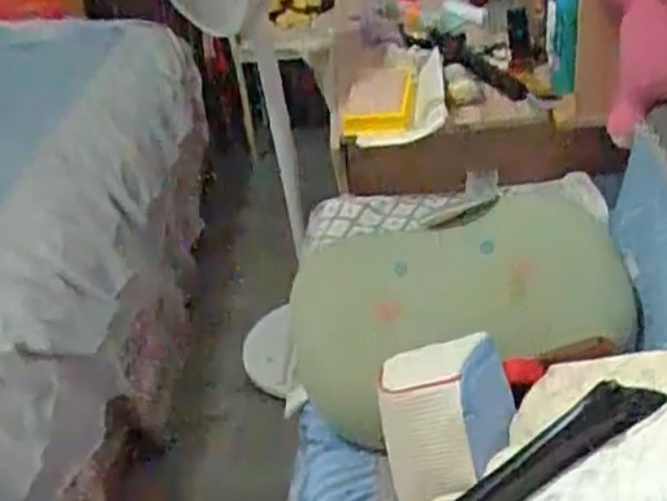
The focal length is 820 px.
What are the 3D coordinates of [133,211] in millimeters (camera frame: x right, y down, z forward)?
(-401, -78, 1720)

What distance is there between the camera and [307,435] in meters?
1.228

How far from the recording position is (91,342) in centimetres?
141.3

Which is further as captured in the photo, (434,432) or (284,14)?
(284,14)

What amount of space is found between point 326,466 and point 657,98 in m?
0.733

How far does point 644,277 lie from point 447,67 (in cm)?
54.9

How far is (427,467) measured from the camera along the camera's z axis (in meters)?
1.038

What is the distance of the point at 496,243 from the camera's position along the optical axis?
125.3 cm

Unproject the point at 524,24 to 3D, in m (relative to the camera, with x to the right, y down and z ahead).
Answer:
(0.402, -0.475, 1.704)

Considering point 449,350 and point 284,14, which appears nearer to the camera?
point 449,350

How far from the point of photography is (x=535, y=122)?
136.5 centimetres

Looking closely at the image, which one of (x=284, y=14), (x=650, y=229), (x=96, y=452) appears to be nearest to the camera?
(x=650, y=229)

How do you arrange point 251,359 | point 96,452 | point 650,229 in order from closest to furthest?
point 650,229 → point 96,452 → point 251,359

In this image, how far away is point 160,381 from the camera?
5.531 ft

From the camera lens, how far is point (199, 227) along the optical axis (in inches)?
76.81

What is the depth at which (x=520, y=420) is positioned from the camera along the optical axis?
1.018 metres

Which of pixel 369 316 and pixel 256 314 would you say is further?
pixel 256 314

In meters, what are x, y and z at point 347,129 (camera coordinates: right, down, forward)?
(0.025, -0.195, 1.341)

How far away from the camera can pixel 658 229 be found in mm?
1184

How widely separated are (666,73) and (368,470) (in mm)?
720

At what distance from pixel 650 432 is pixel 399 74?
36.56 inches

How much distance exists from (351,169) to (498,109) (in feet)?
0.941

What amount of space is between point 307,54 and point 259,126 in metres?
0.914
